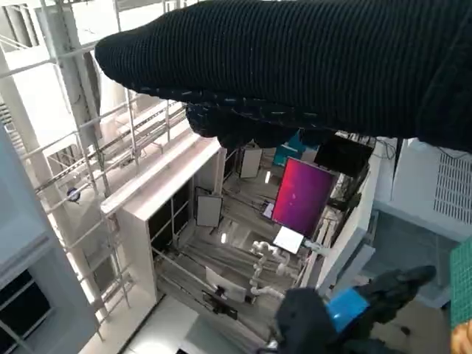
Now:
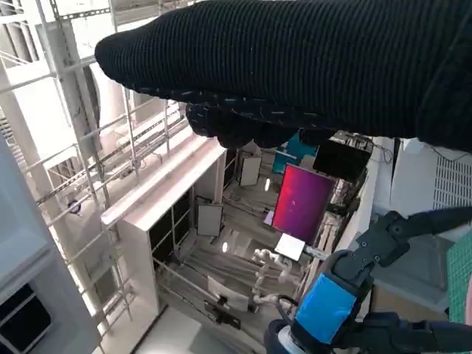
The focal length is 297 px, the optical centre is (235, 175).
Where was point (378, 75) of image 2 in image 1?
on the gripper
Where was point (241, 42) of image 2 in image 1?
moved
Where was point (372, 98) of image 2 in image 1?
on the gripper
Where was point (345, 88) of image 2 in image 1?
on the gripper
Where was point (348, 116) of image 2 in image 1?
on the gripper
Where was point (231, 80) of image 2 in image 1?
on the gripper
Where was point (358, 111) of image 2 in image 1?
on the gripper
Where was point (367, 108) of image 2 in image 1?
on the gripper
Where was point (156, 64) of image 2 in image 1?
on the gripper
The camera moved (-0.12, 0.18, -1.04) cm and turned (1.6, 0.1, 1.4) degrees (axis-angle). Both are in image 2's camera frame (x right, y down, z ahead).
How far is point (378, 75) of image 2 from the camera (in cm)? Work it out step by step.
Same point in image 1: it moves with the camera, so can't triangulate
Estimated depth ≈ 5.8 cm
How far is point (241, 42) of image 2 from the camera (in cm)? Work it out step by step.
Same point in image 1: it moved, so can't triangulate
Estimated depth ≈ 6.5 cm
